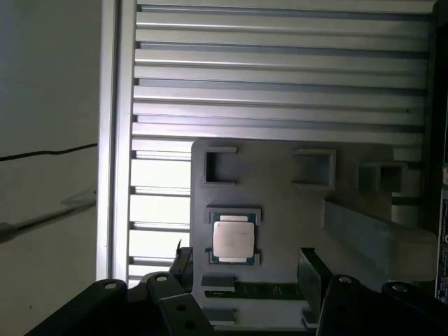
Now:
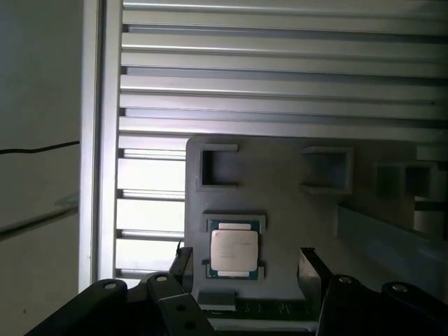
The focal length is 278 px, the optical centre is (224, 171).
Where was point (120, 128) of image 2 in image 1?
[133, 132]
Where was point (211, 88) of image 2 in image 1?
[213, 97]
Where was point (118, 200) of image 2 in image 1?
[131, 196]
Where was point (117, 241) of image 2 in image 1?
[130, 232]
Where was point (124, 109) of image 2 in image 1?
[137, 116]
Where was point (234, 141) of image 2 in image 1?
[234, 143]
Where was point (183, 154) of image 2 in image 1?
[189, 155]
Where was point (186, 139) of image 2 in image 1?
[191, 142]
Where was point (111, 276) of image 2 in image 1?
[124, 264]
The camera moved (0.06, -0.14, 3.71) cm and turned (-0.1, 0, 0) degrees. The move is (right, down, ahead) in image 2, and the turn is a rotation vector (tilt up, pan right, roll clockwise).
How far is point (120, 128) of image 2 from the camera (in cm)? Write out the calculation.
Match in image 1: (133, 132)
Lens distortion: small
Corrected for the turn = (133, 132) rotated by (0.1, 0, 0) degrees = (133, 132)
Shift in x = 133 − 120 = 13 px
Pixels from centre = 133 − 224 = -91 px
Depth = (focal length × move right − pixels from centre × move ahead) / shift = (278 × 0.06 − (-91) × 3.71) / 13 = (16.68 − (-337.61)) / 13 = 354.29 / 13 = 27.3 cm
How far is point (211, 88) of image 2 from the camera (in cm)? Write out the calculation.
Match in image 1: (213, 97)
Lens distortion: small
Corrected for the turn = (213, 97) rotated by (0.1, 0, 0) degrees = (213, 96)
Shift in y = 96 − 88 = 8 px, too small to triangulate
Depth by eye ≈ 26.4 cm
